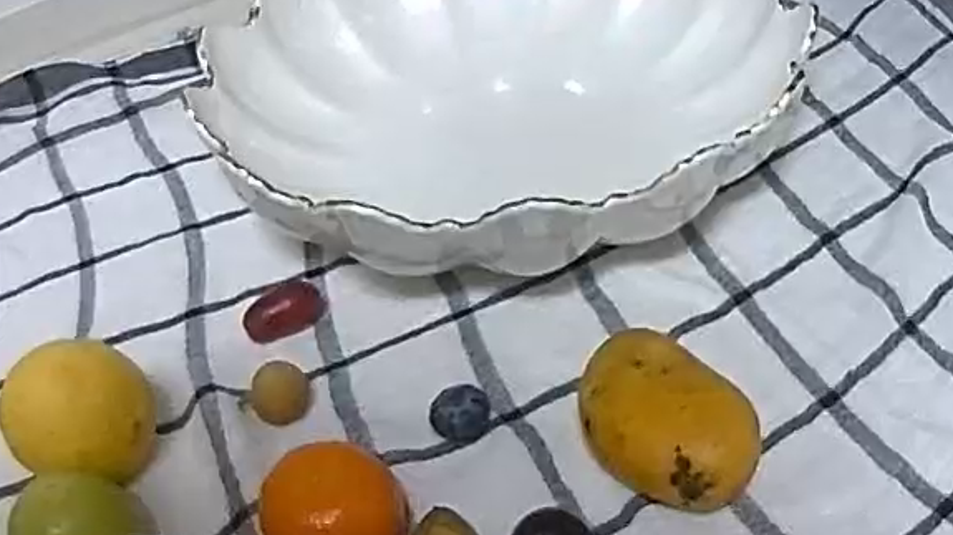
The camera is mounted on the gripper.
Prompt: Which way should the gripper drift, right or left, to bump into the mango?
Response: Right

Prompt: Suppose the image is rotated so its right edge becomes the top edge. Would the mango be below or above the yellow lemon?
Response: Above

